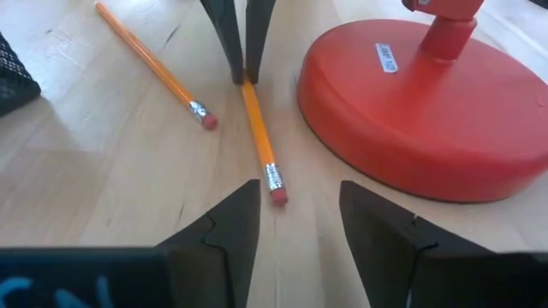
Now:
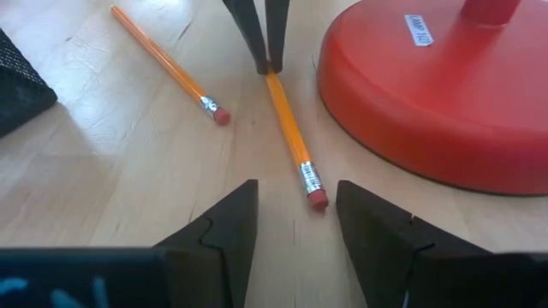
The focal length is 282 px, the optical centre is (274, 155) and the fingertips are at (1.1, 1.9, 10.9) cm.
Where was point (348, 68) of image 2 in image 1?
[326, 86]
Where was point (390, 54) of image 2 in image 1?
[363, 77]
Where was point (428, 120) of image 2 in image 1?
[392, 137]
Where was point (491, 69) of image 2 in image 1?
[443, 98]
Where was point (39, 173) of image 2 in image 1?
[24, 166]
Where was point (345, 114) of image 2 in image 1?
[322, 126]
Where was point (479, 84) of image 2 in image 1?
[433, 109]
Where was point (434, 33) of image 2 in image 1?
[399, 62]
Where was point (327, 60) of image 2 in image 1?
[307, 77]
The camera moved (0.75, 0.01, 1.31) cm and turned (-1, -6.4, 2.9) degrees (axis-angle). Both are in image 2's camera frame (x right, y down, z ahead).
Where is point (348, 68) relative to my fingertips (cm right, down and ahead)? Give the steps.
In image 1: (326, 86)
Lens distortion: small
Without the rotation = (326, 86) rotated by (1, 6.4, -2.9) degrees = (356, 75)
Shift in x = 356 - 348 = 8 px, too small to triangulate
Estimated depth: about 13.0 cm
Right of the camera = (x - centre x) * depth / focal length = (348 - 274) * 13.0 / 282 = 3.4 cm
Down from the camera = (y - centre y) * depth / focal length = (68 - 155) * 13.0 / 282 = -4.0 cm
From the fingertips = (right, down, depth) - fingertips = (3.4, -4.0, 13.0) - (1.1, 1.9, 10.9) = (2.3, -5.9, 2.1) cm
Would the fingertips close on that exact spot? no
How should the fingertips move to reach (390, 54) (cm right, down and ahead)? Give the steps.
In image 1: (363, 77)
Lens distortion: small
Without the rotation = (363, 77) rotated by (1, 6.4, -2.9) degrees = (395, 63)
Shift in y = 63 - 54 = 9 px, too small to triangulate
Estimated depth: about 13.2 cm
Right of the camera = (x - centre x) * depth / focal length = (390 - 274) * 13.2 / 282 = 5.4 cm
Down from the camera = (y - centre y) * depth / focal length = (54 - 155) * 13.2 / 282 = -4.7 cm
From the fingertips = (right, down, depth) - fingertips = (5.4, -4.7, 13.2) - (1.1, 1.9, 10.9) = (4.3, -6.6, 2.3) cm
Would the fingertips close on that exact spot? no
